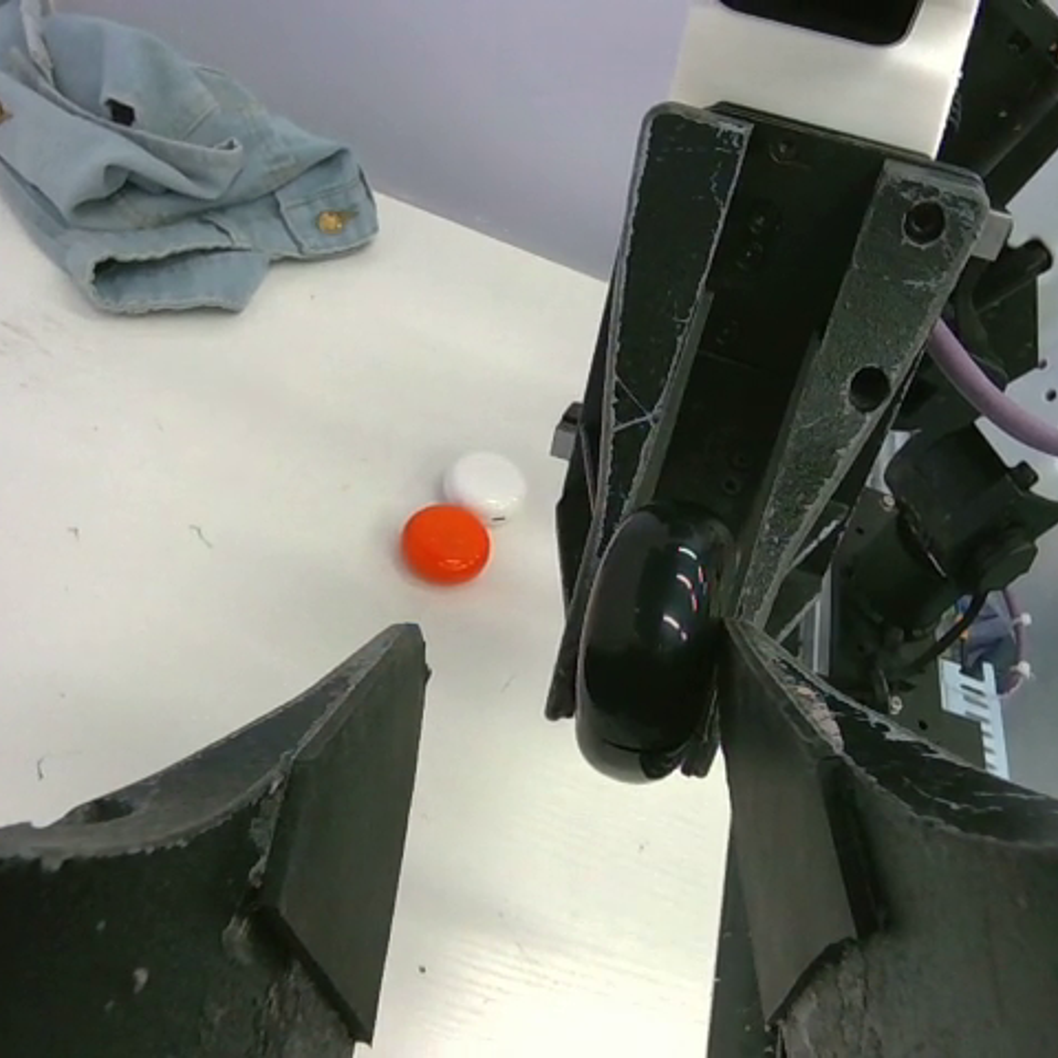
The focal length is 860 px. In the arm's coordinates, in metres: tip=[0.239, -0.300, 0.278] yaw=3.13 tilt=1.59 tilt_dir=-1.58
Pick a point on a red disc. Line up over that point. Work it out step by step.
Red disc: at (446, 545)
Where the gripper would land: (404, 996)
Offset right in the picture ≈ -0.007 m (measured parallel to the ground, though from here the point appears right of the landing spot)
Offset up in the picture ≈ 0.216 m
Picture right, in the arm's axes = (cos(yaw), sin(yaw)) = (cos(3.13), sin(3.13)) = (-1.000, 0.012)
Picture up, in the arm's axes = (-sin(yaw), cos(yaw)) = (-0.012, -1.000)
Move = offset right · picture right + offset up · picture up = -0.007 · (-1.000, 0.012) + 0.216 · (-0.012, -1.000) = (0.004, -0.216) m
Target = tip + move = (0.239, -0.300) + (0.004, -0.216) = (0.243, -0.516) m
Distance to move = √(0.004² + (-0.216)²) = 0.216 m
Lined up before the move (within 0.02 m)? 0.216 ≥ 0.02, so no
